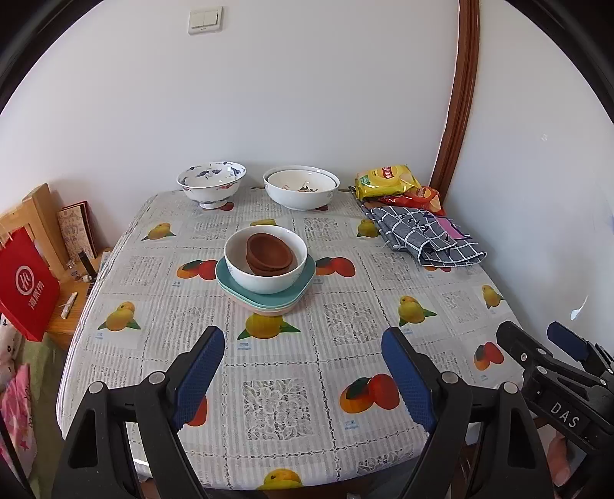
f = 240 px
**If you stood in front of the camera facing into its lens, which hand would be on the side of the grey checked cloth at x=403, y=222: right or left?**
Left.

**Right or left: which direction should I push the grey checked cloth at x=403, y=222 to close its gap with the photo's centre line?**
Left.

